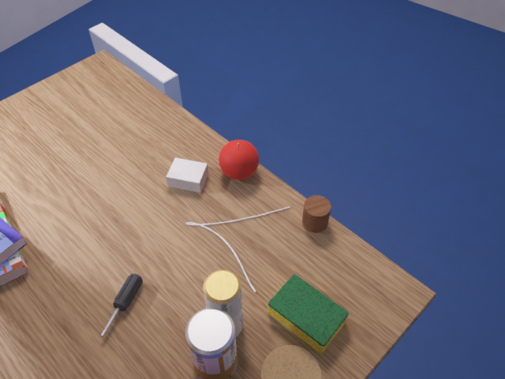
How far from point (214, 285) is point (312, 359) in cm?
20.2

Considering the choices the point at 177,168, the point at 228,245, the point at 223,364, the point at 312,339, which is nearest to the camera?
the point at 223,364

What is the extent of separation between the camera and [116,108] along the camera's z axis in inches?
43.62

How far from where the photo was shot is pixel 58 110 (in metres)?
1.105

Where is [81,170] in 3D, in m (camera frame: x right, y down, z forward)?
(-0.347, -0.038, 0.988)

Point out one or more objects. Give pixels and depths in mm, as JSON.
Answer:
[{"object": "can", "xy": [212, 343], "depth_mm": 635}, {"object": "screwdriver", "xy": [125, 297], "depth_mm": 785}]

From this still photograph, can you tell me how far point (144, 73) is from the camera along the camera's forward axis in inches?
76.46

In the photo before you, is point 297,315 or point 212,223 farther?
point 212,223

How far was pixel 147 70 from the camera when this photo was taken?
1.908 meters

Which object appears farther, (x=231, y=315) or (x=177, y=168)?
(x=177, y=168)

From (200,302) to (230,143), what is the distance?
31.2 cm

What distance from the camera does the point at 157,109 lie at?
3.627 ft

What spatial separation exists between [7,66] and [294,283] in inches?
101.90

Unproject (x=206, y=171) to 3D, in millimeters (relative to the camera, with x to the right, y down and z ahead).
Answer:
(-91, -35, 962)

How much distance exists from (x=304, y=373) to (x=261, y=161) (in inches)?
63.48

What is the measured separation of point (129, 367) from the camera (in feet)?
2.418

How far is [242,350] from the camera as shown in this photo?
2.471ft

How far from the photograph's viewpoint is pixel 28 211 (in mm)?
924
